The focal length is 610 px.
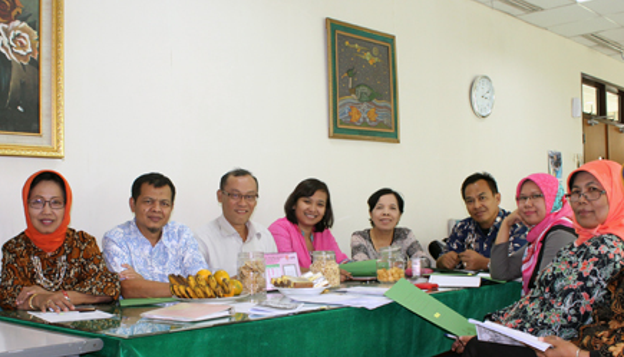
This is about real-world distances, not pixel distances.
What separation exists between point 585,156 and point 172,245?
684 cm

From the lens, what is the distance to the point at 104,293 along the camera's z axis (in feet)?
7.52

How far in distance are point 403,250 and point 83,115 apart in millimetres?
2043

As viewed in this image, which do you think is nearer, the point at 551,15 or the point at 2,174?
the point at 2,174

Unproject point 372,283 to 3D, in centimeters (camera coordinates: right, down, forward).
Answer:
(27, 48, 280)

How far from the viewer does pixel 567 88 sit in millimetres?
7745

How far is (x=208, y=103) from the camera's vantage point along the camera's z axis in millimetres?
3769

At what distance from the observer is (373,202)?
12.8 ft

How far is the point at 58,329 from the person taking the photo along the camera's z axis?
1.77 metres

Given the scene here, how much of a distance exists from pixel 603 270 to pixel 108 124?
250 cm

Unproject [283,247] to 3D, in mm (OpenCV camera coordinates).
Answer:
(-164, 391, 3461)

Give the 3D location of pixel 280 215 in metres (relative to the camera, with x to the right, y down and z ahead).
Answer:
(-0.22, 0.26, 4.20)

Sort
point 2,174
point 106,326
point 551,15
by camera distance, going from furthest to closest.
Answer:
point 551,15 > point 2,174 > point 106,326

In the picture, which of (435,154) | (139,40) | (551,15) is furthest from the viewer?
(551,15)

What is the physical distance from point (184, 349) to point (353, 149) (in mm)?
3290

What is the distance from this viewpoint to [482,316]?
8.88ft

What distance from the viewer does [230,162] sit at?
3.88 m

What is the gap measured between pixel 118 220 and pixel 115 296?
107 centimetres

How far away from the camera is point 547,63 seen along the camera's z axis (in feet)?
24.0

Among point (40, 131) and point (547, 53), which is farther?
point (547, 53)

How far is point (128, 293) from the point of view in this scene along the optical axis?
2.49 metres

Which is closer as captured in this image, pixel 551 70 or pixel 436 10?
pixel 436 10

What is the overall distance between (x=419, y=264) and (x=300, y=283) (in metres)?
0.88
